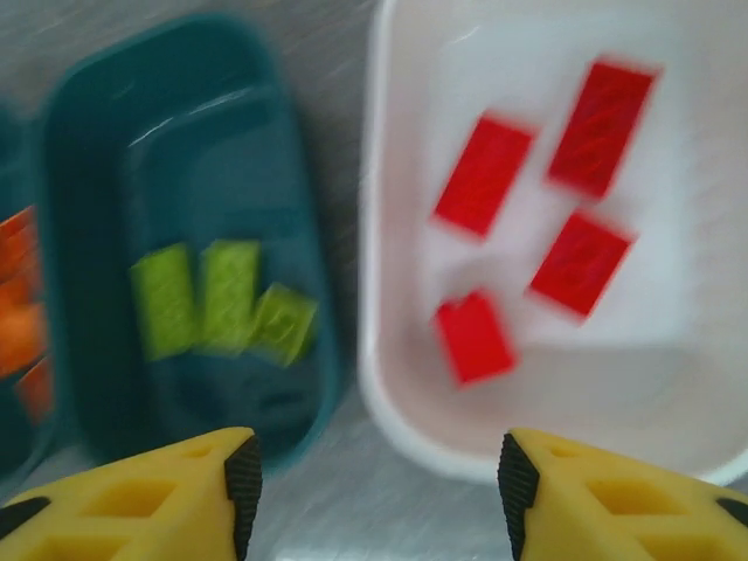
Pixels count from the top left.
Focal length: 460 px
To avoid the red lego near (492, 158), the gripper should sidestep left.
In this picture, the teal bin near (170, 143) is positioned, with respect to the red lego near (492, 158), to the left.
